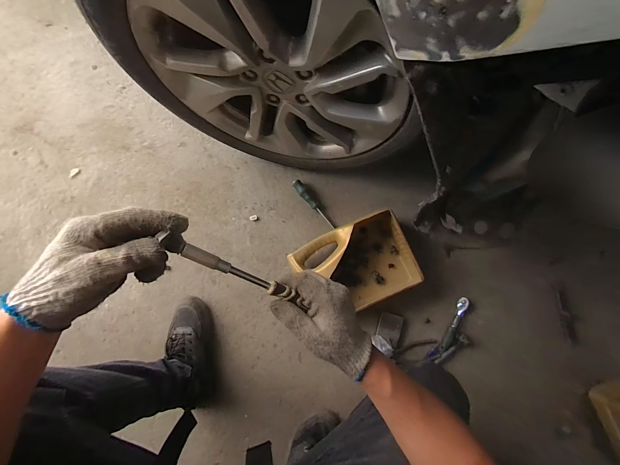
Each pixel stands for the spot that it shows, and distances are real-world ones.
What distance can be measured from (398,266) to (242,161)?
0.539 metres

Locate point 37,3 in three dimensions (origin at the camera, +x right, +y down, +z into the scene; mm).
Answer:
(-900, -756, 886)

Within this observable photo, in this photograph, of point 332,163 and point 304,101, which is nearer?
point 304,101

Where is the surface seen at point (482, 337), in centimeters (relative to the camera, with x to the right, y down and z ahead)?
(45.6, 27.7, 71.0)

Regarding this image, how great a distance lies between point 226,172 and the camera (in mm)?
793

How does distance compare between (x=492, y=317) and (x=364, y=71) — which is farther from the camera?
(x=492, y=317)

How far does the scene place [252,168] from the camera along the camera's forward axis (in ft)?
2.601

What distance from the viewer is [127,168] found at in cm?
80.3

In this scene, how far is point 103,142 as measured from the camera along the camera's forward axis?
81.7 cm

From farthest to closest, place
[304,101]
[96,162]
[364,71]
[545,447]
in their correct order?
1. [96,162]
2. [545,447]
3. [304,101]
4. [364,71]

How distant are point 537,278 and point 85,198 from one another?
4.534 ft

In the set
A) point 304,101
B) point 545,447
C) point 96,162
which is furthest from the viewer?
point 96,162

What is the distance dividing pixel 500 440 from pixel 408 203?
64.5cm

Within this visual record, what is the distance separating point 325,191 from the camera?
30.60 inches

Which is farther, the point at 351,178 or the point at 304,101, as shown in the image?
the point at 351,178

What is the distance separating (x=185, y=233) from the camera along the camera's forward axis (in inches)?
31.13

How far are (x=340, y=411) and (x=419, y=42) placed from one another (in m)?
0.775

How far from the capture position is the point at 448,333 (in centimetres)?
70.1

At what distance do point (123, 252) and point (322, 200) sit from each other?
585mm

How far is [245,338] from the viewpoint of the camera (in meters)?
0.712

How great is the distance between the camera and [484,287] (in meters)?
0.711

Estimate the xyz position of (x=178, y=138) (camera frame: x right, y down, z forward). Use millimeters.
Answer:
(-395, -281, 805)

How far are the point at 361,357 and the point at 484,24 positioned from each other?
31.6 cm
